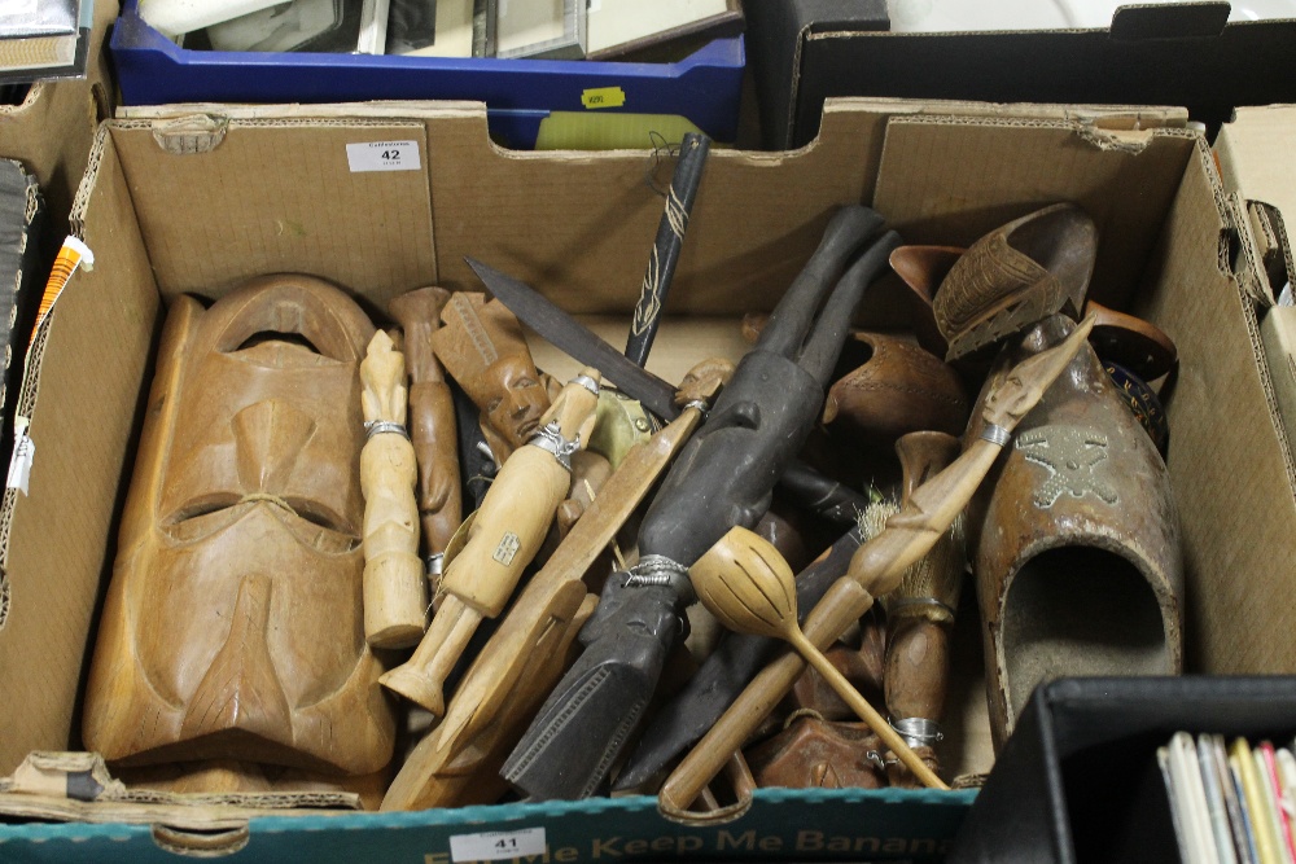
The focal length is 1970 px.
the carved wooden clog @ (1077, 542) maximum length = 10.6 inches.
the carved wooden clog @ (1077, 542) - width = 5.0 inches.
